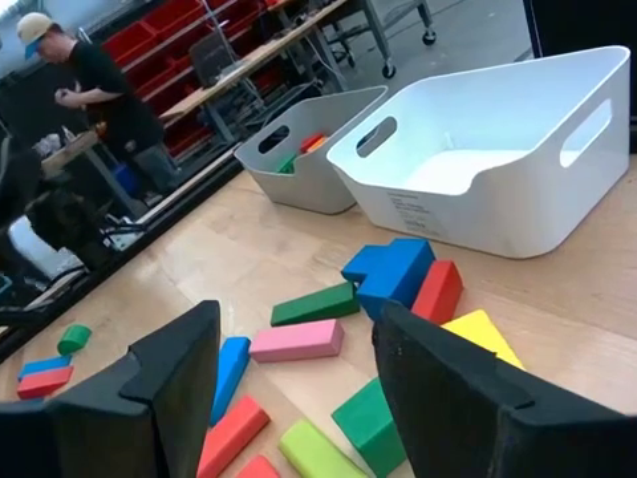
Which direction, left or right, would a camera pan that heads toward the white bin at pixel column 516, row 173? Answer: right
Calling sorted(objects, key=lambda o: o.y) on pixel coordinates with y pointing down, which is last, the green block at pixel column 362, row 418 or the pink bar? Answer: the green block
